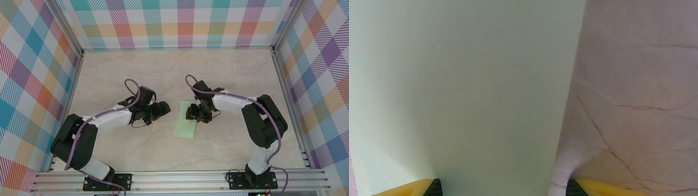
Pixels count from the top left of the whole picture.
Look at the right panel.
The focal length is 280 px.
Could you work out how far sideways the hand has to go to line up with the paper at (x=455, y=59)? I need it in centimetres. Best guess: 1.6cm left.
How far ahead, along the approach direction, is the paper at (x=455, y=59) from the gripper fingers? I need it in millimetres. 13mm.
